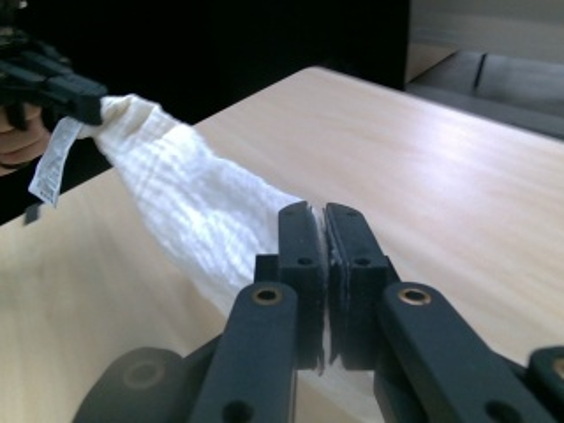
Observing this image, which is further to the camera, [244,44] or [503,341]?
[244,44]

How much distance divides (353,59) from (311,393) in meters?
1.235

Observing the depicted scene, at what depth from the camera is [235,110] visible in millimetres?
651

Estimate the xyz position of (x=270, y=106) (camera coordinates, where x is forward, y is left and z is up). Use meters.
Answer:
(0.626, 0.018, 0.172)

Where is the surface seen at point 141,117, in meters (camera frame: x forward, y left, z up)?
(0.267, 0.098, 0.066)

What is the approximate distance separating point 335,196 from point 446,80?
174.6 centimetres

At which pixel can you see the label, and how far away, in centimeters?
[50,173], 30.1 centimeters

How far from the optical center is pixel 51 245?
0.484 m

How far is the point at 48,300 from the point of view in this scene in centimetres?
41.1

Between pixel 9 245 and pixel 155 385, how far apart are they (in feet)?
1.878

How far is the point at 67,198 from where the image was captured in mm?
564

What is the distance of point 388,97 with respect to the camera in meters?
0.557

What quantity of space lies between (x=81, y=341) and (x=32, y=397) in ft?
0.183

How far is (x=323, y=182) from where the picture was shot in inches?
17.69

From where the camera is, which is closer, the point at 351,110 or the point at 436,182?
the point at 436,182

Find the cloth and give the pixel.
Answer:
(192, 212)

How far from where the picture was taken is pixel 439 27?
1.555m

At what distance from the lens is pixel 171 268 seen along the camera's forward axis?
40.1cm

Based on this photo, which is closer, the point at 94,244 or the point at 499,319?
the point at 499,319
